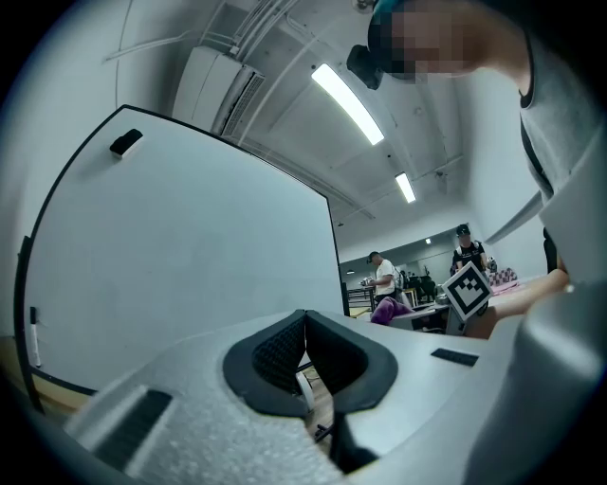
Give me the range from the camera to pixel <244, 284>. Tell me briefly.
Answer:
Approximately 39.8cm.
From the camera, how far is pixel <235, 213>? Tell me briefly.
Answer:
About 45.0cm from the camera.
Where along the depth axis is pixel <190, 255>, counting from the camera? Answer in a sentence.
Answer:
It's about 31.7cm away.
For pixel <383, 192> and pixel <346, 215>, whose distance to the camera is larger? Answer in a sentence.
Answer:
The more distant is pixel <346, 215>.
Range to pixel <335, 169>? Tell me briefly.
Answer:
About 283.3cm.
Compute the depth of pixel <221, 268> in camera coordinates. Tell me briefly.
Answer:
Approximately 36.7cm.
